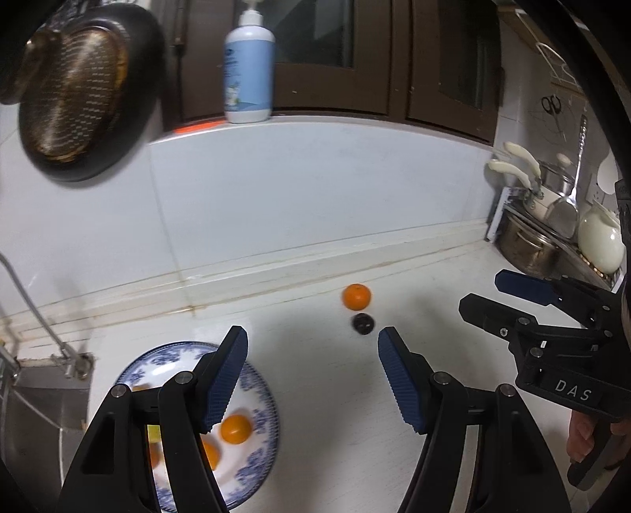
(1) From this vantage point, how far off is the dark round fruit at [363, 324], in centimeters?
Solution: roughly 30.5 centimeters
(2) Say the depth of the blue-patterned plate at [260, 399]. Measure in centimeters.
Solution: roughly 22.8 centimeters
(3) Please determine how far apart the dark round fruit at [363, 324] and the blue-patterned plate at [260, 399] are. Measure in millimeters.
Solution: roughly 158 millimeters
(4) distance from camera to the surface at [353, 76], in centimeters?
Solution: roughly 29.6 centimeters
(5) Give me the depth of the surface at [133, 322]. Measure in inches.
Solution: roughly 12.1 inches
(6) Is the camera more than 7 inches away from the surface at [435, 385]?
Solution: no
